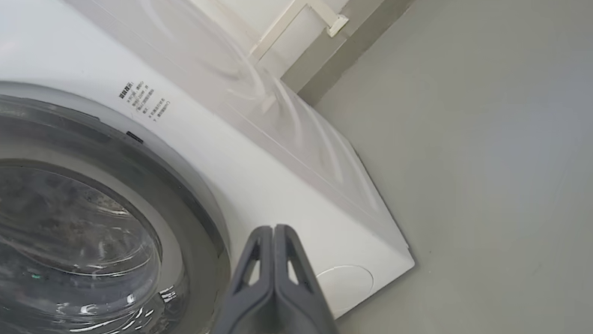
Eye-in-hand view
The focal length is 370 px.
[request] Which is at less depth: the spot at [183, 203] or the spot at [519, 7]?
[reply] Closer: the spot at [183, 203]
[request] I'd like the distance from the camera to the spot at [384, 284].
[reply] The depth is 55.7 cm.
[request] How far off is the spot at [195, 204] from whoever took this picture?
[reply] I'd estimate 38.2 cm.
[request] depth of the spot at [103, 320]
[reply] Roughly 51.7 cm from the viewpoint.
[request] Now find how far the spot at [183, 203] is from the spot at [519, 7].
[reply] It's about 68.5 cm.
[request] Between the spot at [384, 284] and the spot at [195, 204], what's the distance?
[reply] About 32.8 cm.
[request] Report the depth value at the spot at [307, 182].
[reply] It's about 44.4 cm away.
